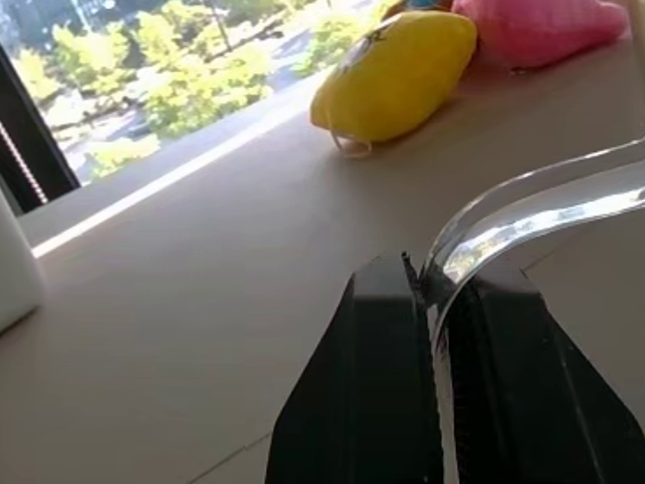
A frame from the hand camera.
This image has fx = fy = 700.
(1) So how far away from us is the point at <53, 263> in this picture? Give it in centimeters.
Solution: 45.9 cm
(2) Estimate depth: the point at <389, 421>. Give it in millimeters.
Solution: 65 mm
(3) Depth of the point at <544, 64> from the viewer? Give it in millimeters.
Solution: 402 mm
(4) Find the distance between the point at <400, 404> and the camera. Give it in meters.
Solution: 0.067 m
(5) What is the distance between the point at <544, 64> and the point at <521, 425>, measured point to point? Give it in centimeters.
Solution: 37.8 cm
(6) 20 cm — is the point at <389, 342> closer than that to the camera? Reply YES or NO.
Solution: YES
